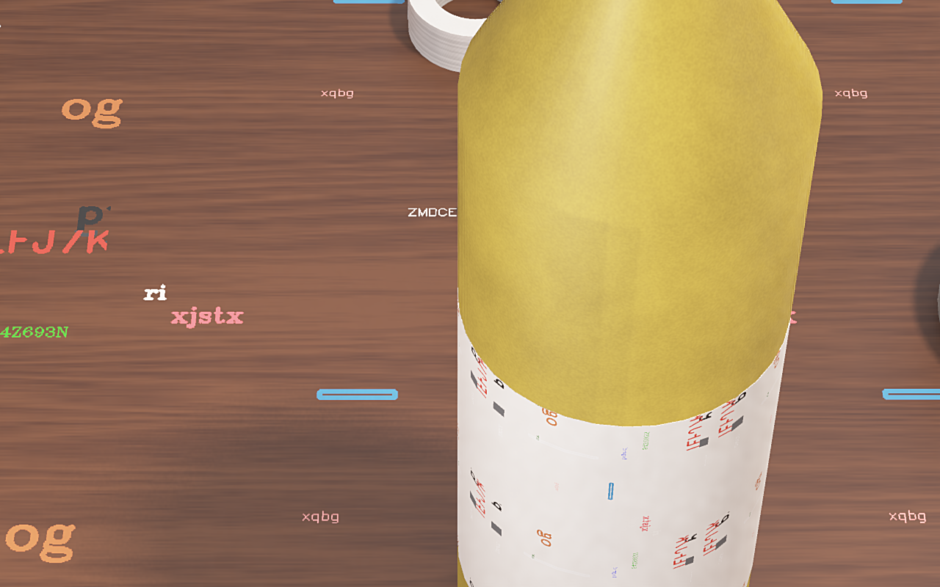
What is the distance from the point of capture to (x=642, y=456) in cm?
67.7

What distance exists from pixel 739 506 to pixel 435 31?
29.2 centimetres

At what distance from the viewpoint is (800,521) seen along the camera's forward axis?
83.7 centimetres

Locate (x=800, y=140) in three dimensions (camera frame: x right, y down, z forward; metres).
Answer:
(0.078, -0.036, 0.620)

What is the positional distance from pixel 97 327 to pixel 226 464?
0.074 m

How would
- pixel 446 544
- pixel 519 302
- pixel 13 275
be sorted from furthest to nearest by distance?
1. pixel 13 275
2. pixel 446 544
3. pixel 519 302

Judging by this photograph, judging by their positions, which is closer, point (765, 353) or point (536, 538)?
point (765, 353)

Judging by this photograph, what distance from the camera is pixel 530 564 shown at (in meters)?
0.728

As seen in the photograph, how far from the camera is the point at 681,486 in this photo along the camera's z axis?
692mm

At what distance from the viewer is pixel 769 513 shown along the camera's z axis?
839 millimetres

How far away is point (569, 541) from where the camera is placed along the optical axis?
0.711 m

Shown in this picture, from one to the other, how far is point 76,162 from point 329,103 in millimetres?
94

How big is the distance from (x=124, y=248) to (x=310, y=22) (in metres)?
0.126

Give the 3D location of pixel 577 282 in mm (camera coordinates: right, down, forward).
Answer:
(26, -3, 628)

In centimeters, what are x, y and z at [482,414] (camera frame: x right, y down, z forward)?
(0.3, 3.2, 69.8)

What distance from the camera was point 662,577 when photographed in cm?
72.3

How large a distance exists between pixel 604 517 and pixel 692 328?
0.080 m

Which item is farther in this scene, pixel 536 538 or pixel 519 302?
pixel 536 538

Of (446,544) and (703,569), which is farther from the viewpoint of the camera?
(446,544)

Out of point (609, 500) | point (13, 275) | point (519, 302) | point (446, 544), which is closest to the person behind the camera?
point (519, 302)

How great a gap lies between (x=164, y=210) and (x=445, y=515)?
163 millimetres

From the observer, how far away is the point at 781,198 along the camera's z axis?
622 millimetres

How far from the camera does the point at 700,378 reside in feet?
2.159
